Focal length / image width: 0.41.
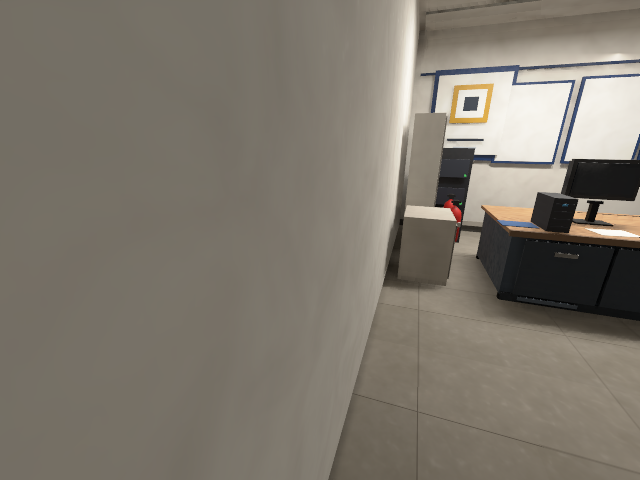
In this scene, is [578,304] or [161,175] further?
[578,304]

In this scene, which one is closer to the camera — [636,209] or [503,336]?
[503,336]

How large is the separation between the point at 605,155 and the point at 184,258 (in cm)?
648.6

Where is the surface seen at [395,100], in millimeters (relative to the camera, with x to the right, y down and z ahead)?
(630, -1164, 2344)

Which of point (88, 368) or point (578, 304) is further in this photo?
point (578, 304)

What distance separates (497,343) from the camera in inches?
90.49

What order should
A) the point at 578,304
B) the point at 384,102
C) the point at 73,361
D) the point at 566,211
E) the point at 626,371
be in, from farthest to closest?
the point at 578,304, the point at 566,211, the point at 626,371, the point at 384,102, the point at 73,361

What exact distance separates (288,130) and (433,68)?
5679mm

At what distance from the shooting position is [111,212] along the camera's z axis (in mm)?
235

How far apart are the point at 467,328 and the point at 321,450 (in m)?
1.891

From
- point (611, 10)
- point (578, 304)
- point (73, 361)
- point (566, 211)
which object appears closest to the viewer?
point (73, 361)

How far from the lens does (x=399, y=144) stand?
3360mm

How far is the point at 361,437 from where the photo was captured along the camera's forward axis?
1.528m

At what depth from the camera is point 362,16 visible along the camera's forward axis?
0.970 m

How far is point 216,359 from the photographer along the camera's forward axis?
0.396 meters

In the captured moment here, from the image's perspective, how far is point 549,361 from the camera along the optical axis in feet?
6.916

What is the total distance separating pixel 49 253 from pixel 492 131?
5966mm

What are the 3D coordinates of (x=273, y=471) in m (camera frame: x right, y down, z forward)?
(-0.108, 0.536, 0.650)

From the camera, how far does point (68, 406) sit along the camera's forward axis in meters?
0.220

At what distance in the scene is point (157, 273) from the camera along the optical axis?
285 mm

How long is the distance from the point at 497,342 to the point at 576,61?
15.996 ft

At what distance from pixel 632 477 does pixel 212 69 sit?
235.7cm

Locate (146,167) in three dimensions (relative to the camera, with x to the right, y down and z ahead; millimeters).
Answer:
(-161, -67, 261)
